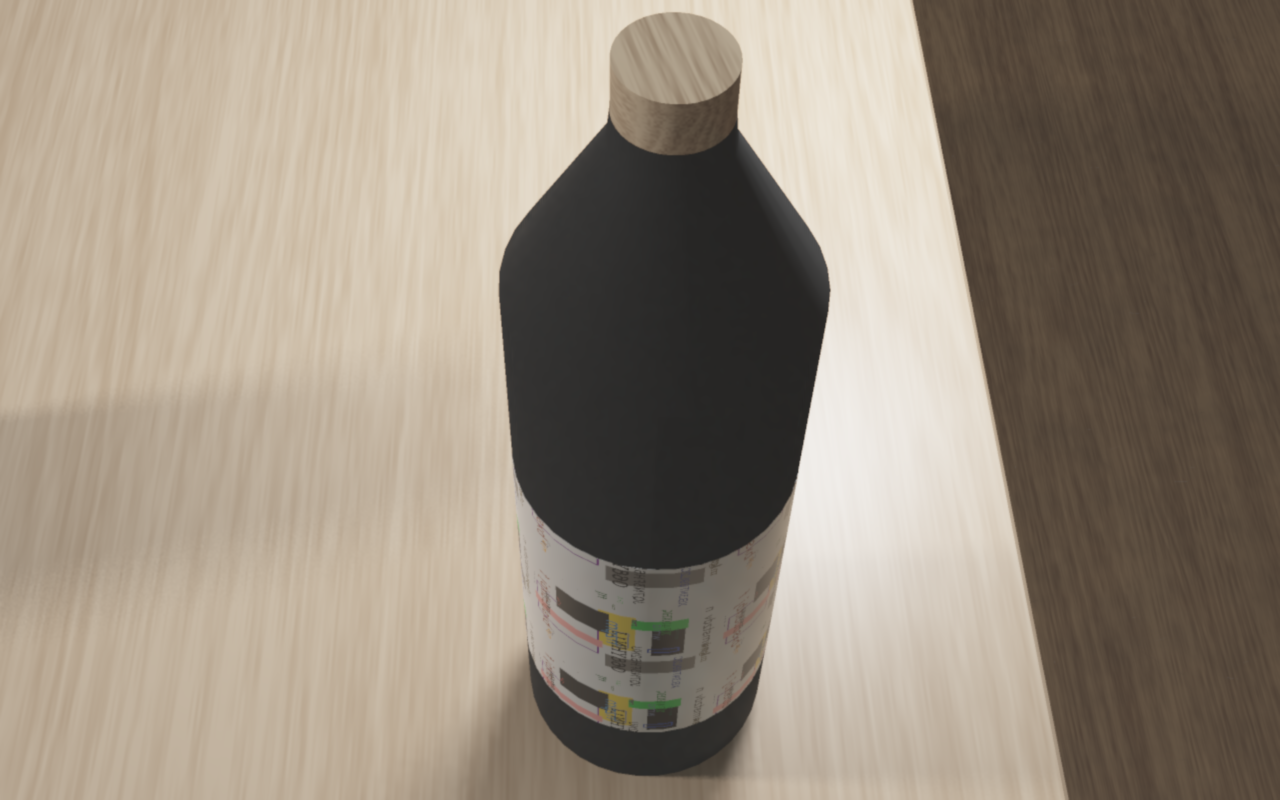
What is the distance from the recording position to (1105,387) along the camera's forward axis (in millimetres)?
1734

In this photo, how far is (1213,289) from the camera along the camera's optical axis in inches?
71.54

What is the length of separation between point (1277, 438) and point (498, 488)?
1.279m

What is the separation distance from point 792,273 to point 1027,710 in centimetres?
27.6

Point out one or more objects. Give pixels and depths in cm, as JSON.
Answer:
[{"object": "bottle", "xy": [658, 407], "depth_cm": 39.4}]

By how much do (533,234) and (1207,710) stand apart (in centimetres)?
129.2

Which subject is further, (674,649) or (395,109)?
(395,109)

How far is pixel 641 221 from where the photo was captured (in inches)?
14.70

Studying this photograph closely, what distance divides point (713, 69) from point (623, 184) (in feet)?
0.116

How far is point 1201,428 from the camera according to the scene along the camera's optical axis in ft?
5.592

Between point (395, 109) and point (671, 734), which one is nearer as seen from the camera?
point (671, 734)

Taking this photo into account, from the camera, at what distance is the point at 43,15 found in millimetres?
815

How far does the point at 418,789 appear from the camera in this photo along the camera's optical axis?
580 millimetres

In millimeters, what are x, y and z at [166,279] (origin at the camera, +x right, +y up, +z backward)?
(-213, 54, -716)

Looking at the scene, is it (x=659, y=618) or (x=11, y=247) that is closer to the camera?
(x=659, y=618)

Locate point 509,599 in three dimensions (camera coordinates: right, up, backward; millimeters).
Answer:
(-51, -79, -626)

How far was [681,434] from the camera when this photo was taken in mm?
402

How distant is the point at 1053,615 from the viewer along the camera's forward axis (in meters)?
1.571
